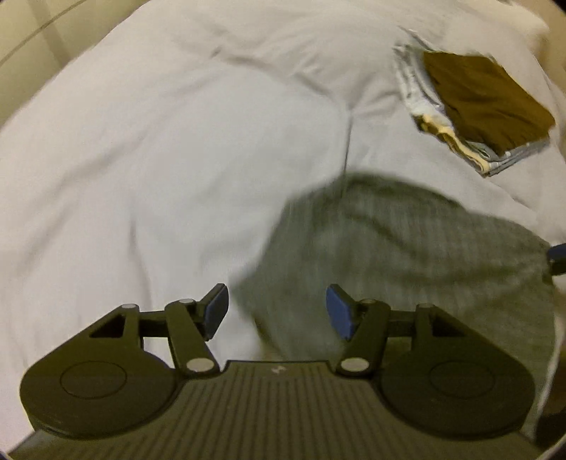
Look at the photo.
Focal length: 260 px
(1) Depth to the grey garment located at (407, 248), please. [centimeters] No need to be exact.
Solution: 21
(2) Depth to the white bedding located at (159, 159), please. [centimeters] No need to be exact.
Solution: 31
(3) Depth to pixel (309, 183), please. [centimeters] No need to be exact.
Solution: 28
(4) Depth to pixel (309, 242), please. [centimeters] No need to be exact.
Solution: 24
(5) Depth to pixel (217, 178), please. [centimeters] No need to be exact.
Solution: 29
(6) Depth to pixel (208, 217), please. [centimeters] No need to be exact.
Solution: 27
